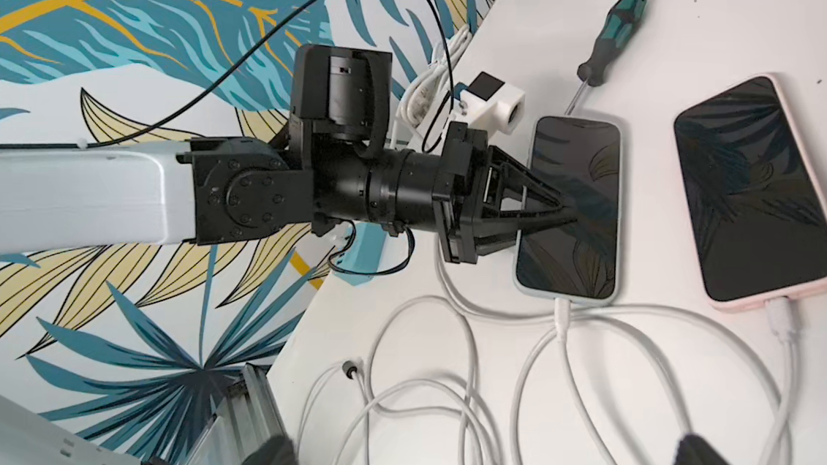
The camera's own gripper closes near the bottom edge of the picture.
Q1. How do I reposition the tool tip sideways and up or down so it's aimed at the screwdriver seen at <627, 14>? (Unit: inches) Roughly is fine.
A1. 5 inches right, 0 inches up

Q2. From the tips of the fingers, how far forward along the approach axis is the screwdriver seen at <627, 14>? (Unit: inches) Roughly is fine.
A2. around 16 inches

